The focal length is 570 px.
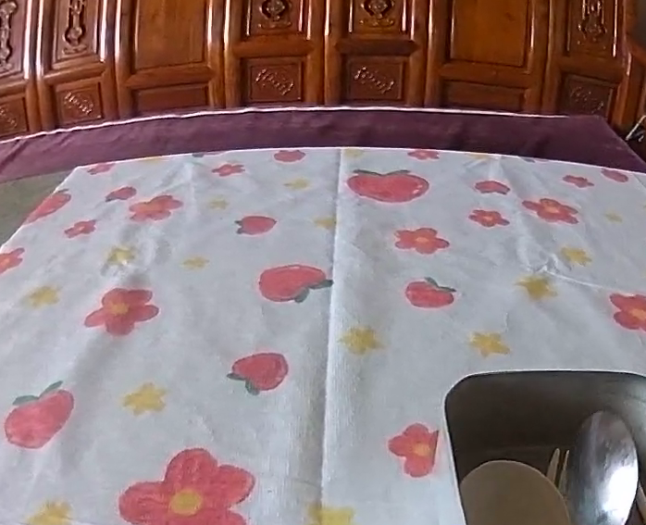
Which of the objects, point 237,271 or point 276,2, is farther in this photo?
point 276,2

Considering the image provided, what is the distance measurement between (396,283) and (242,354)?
0.13 metres

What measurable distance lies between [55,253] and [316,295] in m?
0.26

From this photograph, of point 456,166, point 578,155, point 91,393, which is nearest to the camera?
point 91,393

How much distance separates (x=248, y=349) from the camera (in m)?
0.35

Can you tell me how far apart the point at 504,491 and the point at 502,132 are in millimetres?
946

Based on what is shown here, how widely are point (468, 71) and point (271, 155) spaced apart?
28.95 inches

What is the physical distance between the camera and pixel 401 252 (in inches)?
17.67

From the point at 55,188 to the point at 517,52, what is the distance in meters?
0.99

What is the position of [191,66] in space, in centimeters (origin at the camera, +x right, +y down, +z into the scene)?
(-30.7, -46.2, 123.9)

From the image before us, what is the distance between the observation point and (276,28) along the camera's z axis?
1205 millimetres

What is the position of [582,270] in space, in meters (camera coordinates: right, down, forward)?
(0.207, 0.000, 0.429)

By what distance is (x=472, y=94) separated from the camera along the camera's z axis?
1218 millimetres

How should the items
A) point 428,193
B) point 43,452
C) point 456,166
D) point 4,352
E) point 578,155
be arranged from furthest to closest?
point 578,155, point 456,166, point 428,193, point 4,352, point 43,452

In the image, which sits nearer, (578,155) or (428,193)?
(428,193)

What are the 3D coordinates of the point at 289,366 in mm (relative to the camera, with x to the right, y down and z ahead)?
(-20, 61, 336)

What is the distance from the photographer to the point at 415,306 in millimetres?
385

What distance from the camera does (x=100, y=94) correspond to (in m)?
1.27

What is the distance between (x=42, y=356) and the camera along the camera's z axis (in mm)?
359

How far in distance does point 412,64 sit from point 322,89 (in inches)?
7.93

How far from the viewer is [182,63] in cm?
124.1

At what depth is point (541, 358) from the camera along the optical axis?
0.34 m

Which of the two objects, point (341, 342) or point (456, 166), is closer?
point (341, 342)
